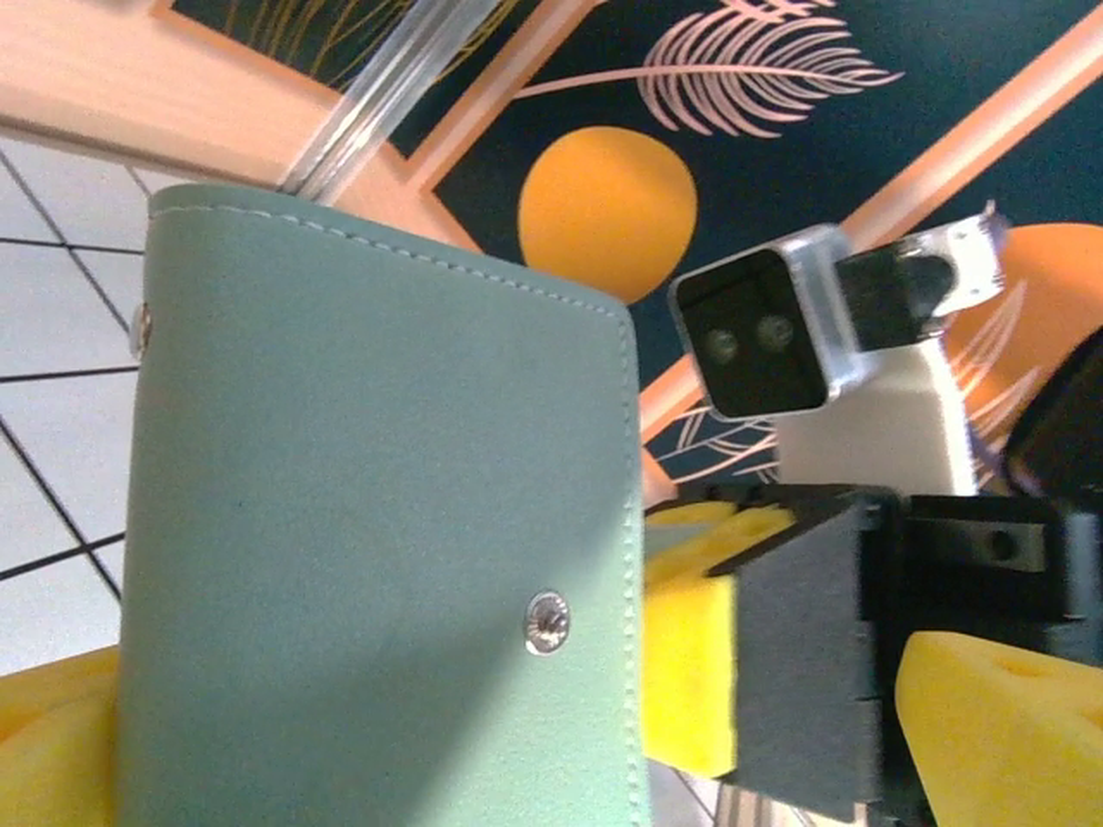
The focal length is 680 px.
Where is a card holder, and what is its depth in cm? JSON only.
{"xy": [388, 431], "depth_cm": 7.5}
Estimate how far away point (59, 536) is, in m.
0.307
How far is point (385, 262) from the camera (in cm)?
7.6
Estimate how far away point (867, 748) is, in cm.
13.0
